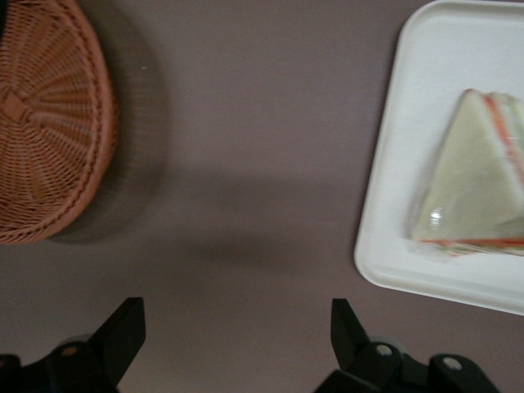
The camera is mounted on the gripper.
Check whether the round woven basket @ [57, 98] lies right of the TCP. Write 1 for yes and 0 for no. 0
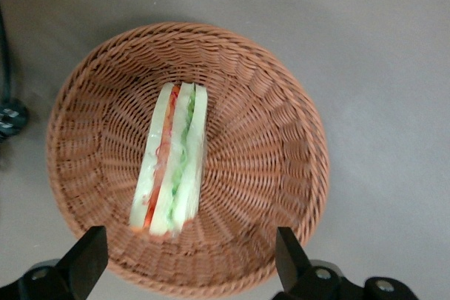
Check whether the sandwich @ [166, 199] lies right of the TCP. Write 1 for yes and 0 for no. 0
